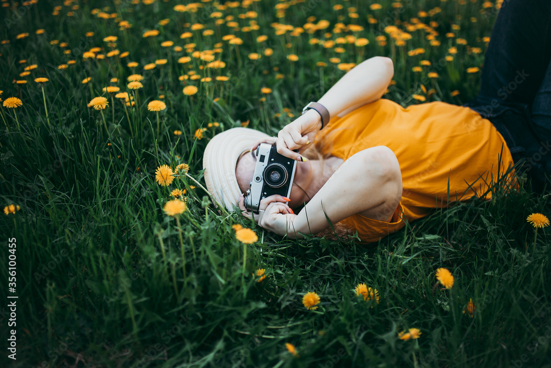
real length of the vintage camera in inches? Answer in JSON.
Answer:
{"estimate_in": 5.4}
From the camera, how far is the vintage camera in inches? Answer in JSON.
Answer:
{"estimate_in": 34.1}
